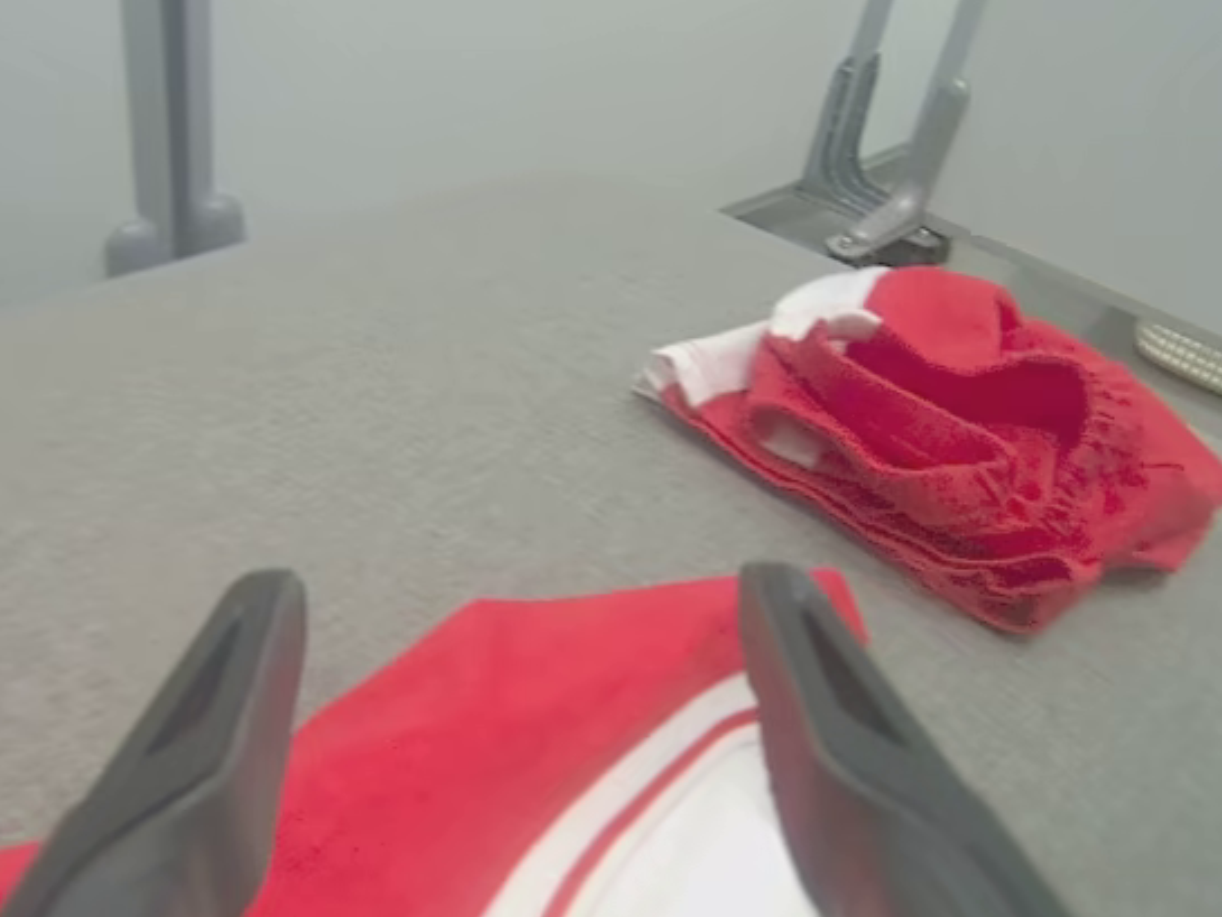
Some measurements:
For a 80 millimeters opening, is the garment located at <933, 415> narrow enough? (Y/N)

N

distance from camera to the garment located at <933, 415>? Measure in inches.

roughly 13.3 inches

